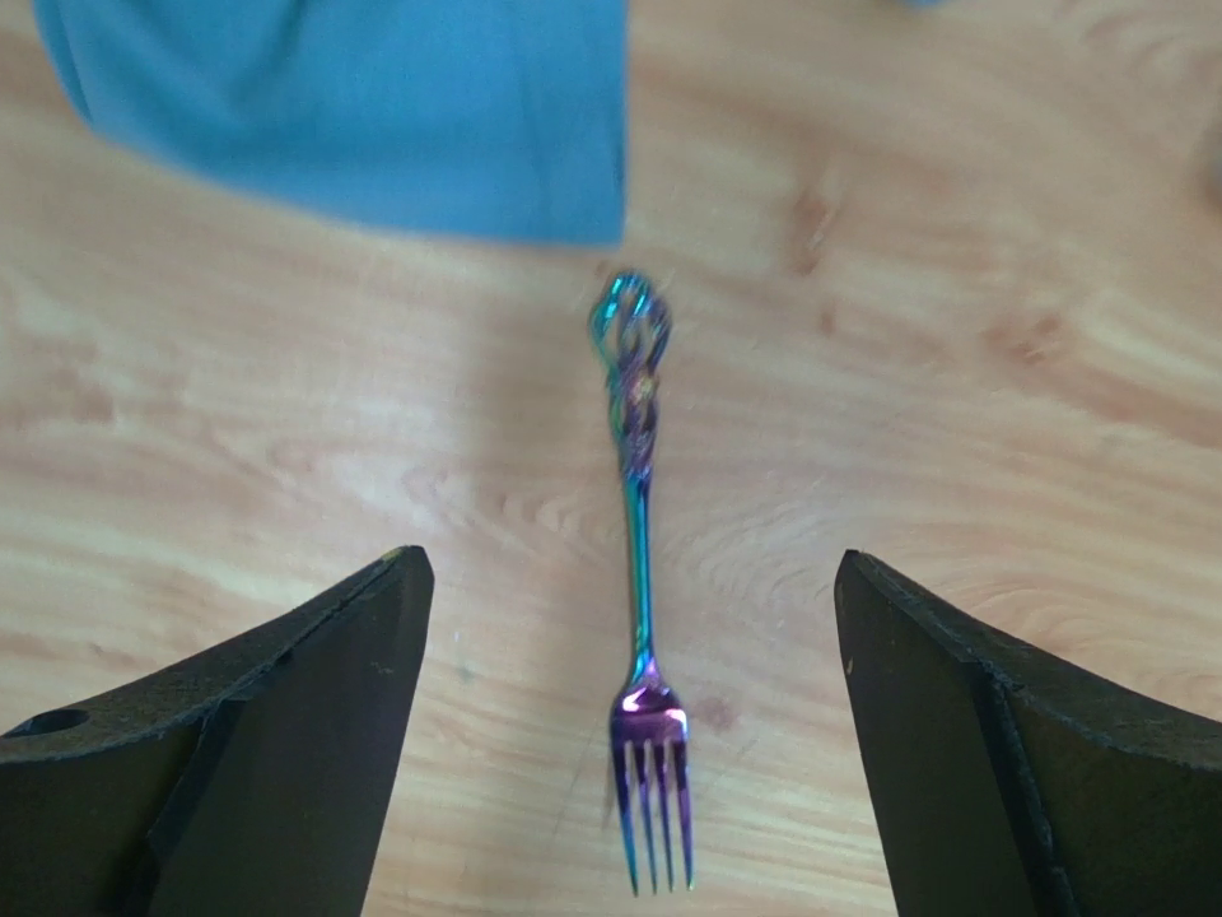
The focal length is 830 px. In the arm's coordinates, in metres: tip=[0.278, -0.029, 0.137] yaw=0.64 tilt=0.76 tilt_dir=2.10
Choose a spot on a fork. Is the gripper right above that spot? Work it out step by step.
Fork: at (628, 316)
Going straight down, the gripper lands at: (593, 476)
Offset right in the picture ~ 0.010 m
Offset up in the picture ~ 0.052 m
Picture right, in the arm's axes = (cos(yaw), sin(yaw)) = (cos(0.64), sin(0.64)) = (0.802, 0.597)
Picture up, in the arm's axes = (-sin(yaw), cos(yaw)) = (-0.597, 0.802)
Move = offset right * picture right + offset up * picture up = 0.010 * (0.802, 0.597) + 0.052 * (-0.597, 0.802) = (-0.023, 0.048) m
Target = tip + move = (0.278, -0.029) + (-0.023, 0.048) = (0.255, 0.019) m
Length of the move = sqrt((-0.023)**2 + 0.048**2) = 0.053 m
Lined up (within 0.02 m)? 0.053 >= 0.02, so no
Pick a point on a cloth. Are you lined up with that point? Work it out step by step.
Cloth: at (401, 112)
Going straight down, the gripper lands at: (593, 476)
Offset right in the picture ~ -0.058 m
Offset up in the picture ~ 0.109 m
Picture right, in the arm's axes = (cos(yaw), sin(yaw)) = (cos(0.64), sin(0.64)) = (0.802, 0.597)
Picture up, in the arm's axes = (-sin(yaw), cos(yaw)) = (-0.597, 0.802)
Move = offset right * picture right + offset up * picture up = -0.058 * (0.802, 0.597) + 0.109 * (-0.597, 0.802) = (-0.112, 0.053) m
Target = tip + move = (0.278, -0.029) + (-0.112, 0.053) = (0.166, 0.024) m
Length of the move = sqrt((-0.112)**2 + 0.053**2) = 0.124 m
Lined up (within 0.02 m)? 0.124 >= 0.02, so no
